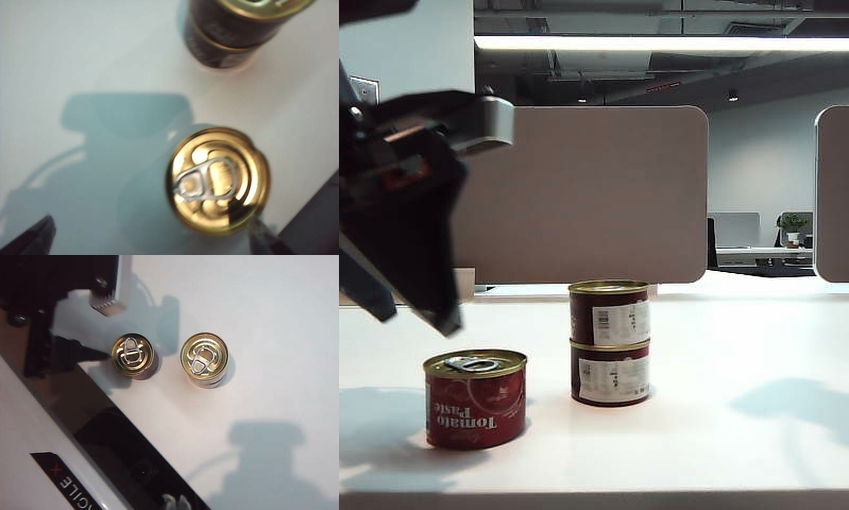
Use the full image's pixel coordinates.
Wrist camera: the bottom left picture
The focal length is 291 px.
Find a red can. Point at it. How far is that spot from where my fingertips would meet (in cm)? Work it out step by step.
Where the fingertips would meet: pixel (177, 503), depth ≈ 9.6 cm
Red can: pixel (133, 355), depth ≈ 36.5 cm
Ahead = object depth - fingertip depth = 36.5 - 9.6 = 26.9 cm
Right of the fingertips ≈ -8.0 cm
Down from the fingertips ≈ -8.0 cm
Total distance = √(ahead² + right² + down²) = √(26.9² + (-8.0)² + (-8.0)²) = 29.2 cm
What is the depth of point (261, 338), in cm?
39.9
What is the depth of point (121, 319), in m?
0.41
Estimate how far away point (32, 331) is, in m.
0.25
